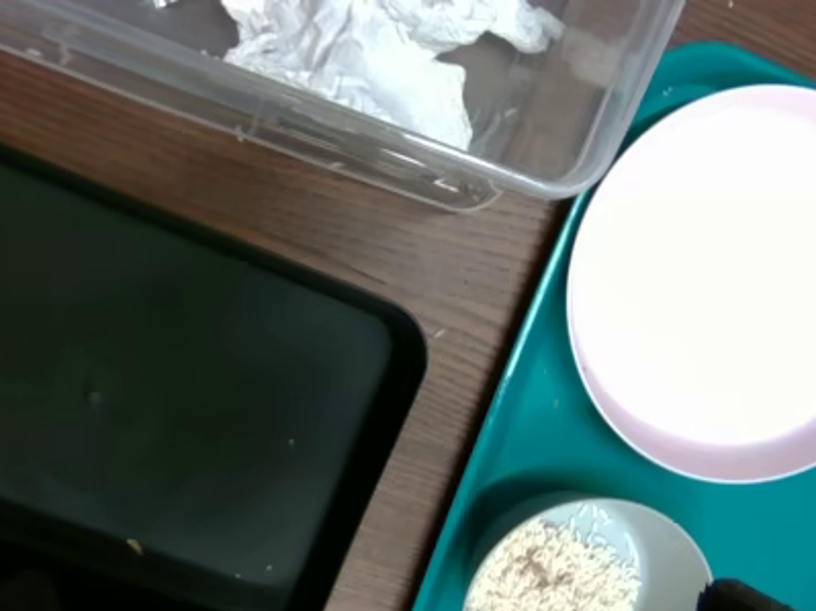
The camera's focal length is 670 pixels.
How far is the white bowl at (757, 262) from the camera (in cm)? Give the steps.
Real size ≈ 18.9 cm
Edges: (754, 86), (754, 481)
Size in pixels = 481 - 86 = 395 px
Distance from the camera = focal length × real size / size in pixels = 670 × 18.9 / 395 = 32.1 cm
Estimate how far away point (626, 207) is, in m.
0.312
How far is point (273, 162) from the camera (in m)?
0.303
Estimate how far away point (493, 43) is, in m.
0.298
